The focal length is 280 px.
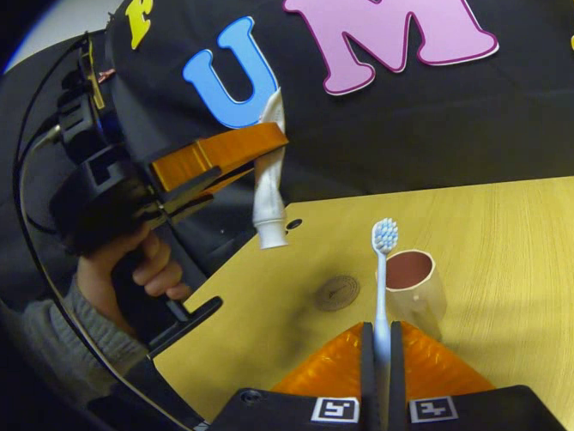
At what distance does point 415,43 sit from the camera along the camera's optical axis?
1.167 feet

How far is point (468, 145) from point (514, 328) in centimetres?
40.7

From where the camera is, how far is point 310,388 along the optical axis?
0.08 metres

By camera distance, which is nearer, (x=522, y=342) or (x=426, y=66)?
(x=522, y=342)

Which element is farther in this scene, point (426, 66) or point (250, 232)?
point (250, 232)

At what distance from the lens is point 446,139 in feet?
1.51

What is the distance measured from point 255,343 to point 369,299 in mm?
225

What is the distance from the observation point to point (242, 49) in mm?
550

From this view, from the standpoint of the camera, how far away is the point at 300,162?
738 millimetres

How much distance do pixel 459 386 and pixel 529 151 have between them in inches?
21.50

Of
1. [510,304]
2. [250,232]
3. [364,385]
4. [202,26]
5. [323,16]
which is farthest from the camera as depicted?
[250,232]

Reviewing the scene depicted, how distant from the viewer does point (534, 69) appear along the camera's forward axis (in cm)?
25.4

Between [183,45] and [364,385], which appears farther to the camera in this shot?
[183,45]

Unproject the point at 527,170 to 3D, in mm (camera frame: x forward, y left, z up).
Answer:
(396, -476, 105)

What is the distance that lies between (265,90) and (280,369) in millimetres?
642

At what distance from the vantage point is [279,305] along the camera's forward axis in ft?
1.69

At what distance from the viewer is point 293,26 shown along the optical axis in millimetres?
449

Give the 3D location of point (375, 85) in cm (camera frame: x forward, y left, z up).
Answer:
(46.1, -15.3, 28.6)

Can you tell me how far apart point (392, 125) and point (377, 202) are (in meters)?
0.26

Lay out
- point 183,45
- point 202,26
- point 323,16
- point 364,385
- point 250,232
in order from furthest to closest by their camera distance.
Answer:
point 250,232 → point 183,45 → point 202,26 → point 323,16 → point 364,385

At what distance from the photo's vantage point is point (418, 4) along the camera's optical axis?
0.30m

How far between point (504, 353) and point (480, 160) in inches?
17.16

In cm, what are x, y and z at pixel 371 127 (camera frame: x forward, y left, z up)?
(54.0, -16.9, 21.3)
